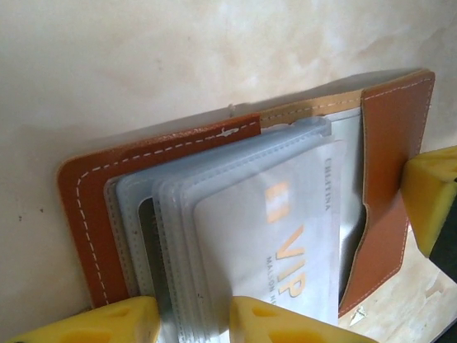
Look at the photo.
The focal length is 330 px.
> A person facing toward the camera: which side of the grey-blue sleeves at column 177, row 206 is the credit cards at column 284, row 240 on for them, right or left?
left
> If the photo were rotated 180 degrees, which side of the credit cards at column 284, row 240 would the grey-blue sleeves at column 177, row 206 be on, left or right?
right
